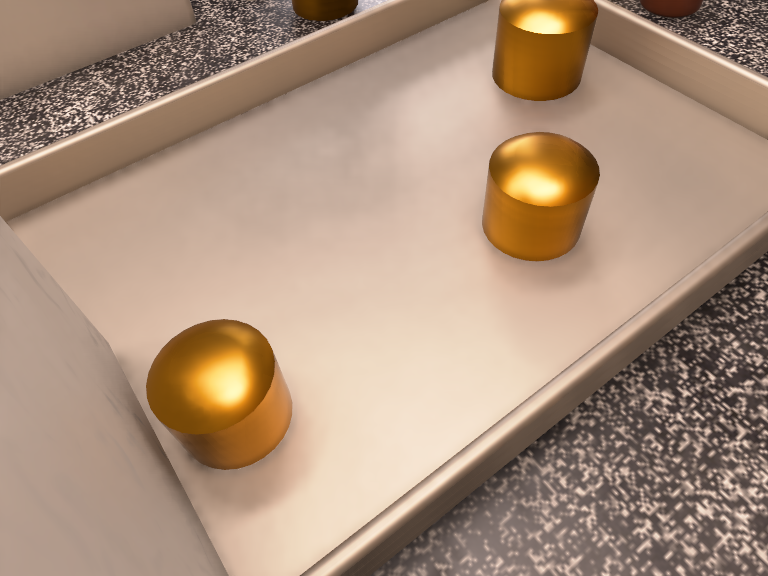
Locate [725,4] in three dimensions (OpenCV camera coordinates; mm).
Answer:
(386, -320, 646)

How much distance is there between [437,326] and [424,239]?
0.080 meters

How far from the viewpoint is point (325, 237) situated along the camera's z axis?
45.0 cm

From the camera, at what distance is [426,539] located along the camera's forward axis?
328 millimetres

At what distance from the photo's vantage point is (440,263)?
0.429m

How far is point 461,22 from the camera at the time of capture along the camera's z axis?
626mm

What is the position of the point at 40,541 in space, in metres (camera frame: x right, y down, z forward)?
(-0.070, 0.051, 0.116)

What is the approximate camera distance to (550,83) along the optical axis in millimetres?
523

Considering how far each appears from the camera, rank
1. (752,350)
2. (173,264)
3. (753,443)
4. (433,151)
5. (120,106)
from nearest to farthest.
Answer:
(753,443) < (752,350) < (173,264) < (433,151) < (120,106)

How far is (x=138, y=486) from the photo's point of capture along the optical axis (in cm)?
22.3

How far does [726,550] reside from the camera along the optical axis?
31.7cm

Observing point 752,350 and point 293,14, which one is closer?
point 752,350

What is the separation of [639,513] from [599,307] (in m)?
0.135

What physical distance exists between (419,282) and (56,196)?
12.75 inches

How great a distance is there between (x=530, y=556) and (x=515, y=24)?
0.418 metres

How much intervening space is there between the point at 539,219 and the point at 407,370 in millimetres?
136

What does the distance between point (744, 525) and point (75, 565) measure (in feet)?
1.130

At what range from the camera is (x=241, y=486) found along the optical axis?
1.106ft

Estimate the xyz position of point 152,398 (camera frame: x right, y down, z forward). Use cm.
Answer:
(-12.5, 6.0, 31.0)

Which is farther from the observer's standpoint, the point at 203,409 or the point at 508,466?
the point at 508,466

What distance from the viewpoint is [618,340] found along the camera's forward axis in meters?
0.333

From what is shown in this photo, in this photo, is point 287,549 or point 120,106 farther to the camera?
point 120,106

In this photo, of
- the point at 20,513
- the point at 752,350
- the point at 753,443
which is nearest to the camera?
the point at 20,513
